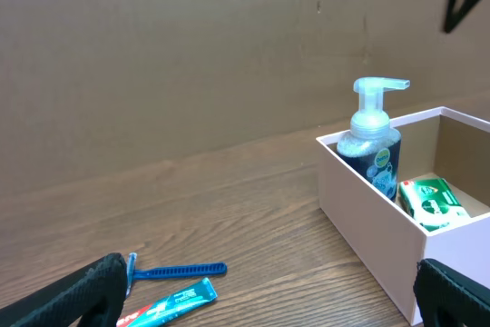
Would the right arm have the shorter reach to the toothpaste located at (158, 312), if arms stood at the photo's left and right edges?
no
If the left and right halves of the photo were swapped, would the toothpaste located at (158, 312) end up in the left half?
no
